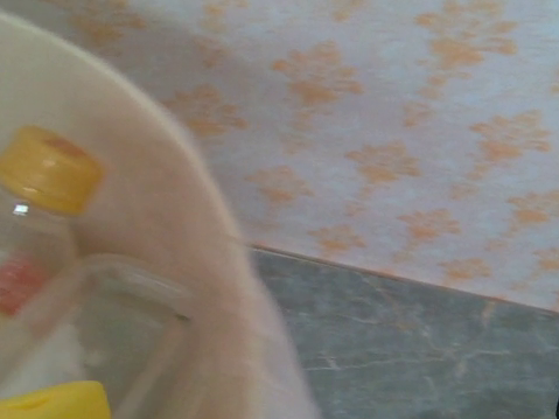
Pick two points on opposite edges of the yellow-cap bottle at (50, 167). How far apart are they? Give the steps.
Real size: about 2.5 cm
Edges: (27, 203), (68, 141)
Size in the image = sqrt((68 - 27)^2 + (203 - 141)^2) = 74 px
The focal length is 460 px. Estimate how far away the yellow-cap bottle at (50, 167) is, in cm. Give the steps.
Distance from the camera = focal length * real size / size in the image = 460 * 2.5 / 74 = 15.5 cm
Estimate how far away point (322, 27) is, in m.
0.268
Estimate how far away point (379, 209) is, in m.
0.414
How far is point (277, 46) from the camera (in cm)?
28.2
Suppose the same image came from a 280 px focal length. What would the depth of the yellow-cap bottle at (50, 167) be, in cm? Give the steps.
Distance from the camera = focal length * real size / size in the image = 280 * 2.5 / 74 = 9.5 cm
